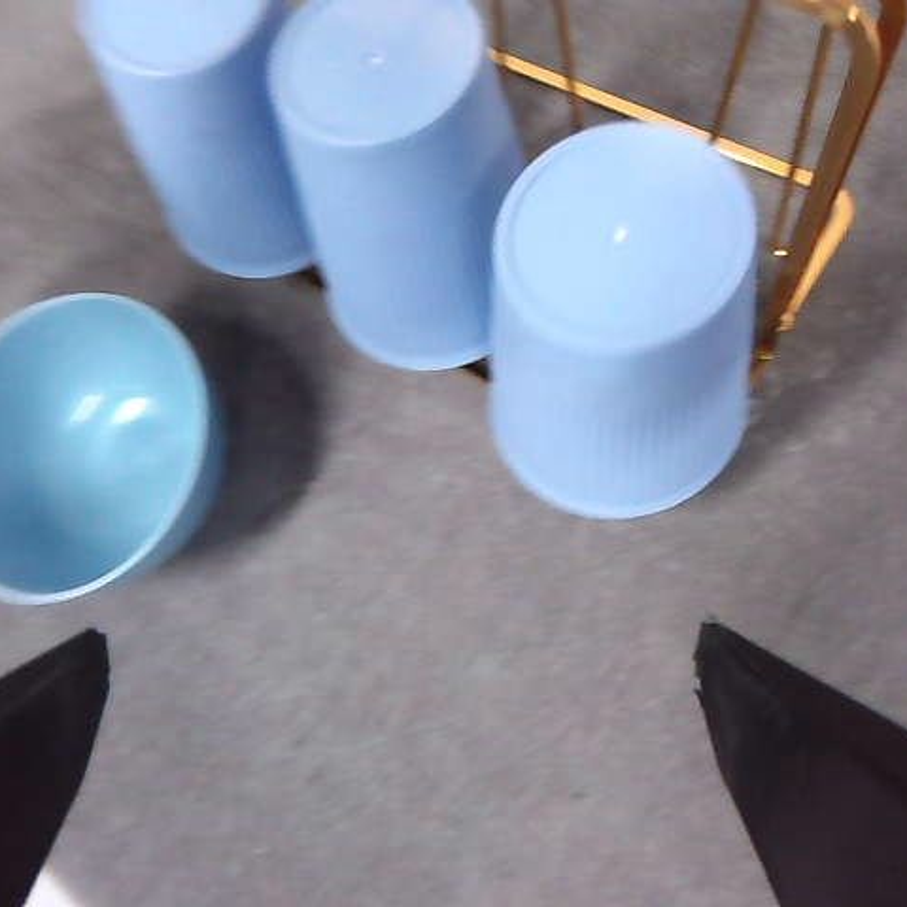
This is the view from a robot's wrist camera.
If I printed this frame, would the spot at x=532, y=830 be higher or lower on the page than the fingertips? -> The spot at x=532, y=830 is lower in the frame.
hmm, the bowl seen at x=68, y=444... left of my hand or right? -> For the bowl seen at x=68, y=444, it's left.
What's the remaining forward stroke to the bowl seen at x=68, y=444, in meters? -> Around 0.242 m to go.
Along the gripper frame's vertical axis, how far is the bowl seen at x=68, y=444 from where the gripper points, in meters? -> The gripper should go 0.059 m down.
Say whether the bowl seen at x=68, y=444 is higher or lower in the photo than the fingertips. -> In the photo, the bowl seen at x=68, y=444 appears higher than the fingertips.
